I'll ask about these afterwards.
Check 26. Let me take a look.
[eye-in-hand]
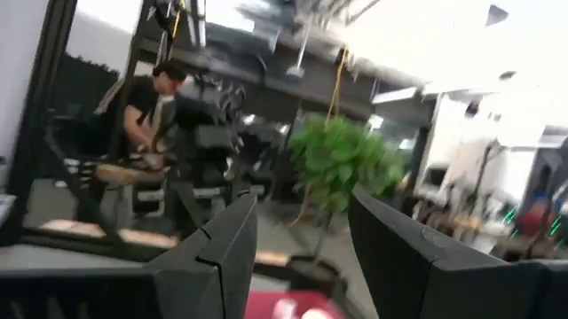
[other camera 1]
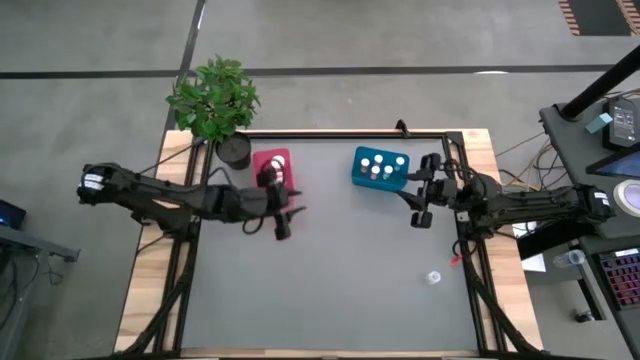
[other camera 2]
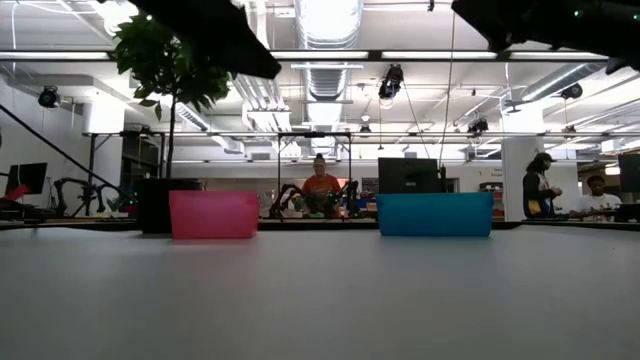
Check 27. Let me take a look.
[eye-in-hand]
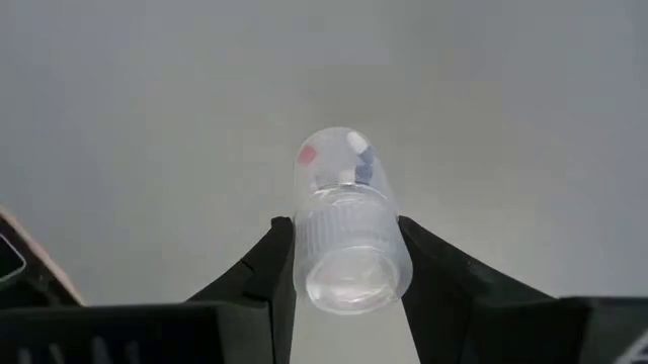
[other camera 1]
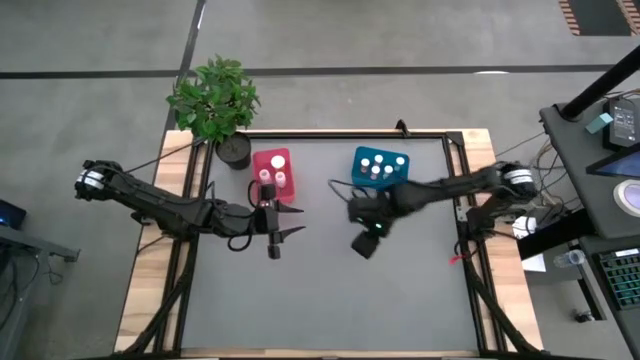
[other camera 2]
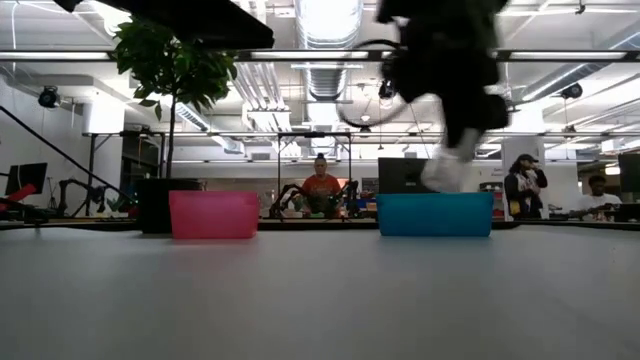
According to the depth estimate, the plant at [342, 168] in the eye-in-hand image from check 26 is 1.7 feet from the camera.
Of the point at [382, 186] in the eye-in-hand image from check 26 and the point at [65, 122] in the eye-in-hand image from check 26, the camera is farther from the point at [65, 122] in the eye-in-hand image from check 26.
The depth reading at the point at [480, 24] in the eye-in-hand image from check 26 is 9.2 feet.
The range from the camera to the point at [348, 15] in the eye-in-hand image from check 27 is 0.5 feet.
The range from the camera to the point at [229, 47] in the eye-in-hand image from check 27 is 0.6 feet.
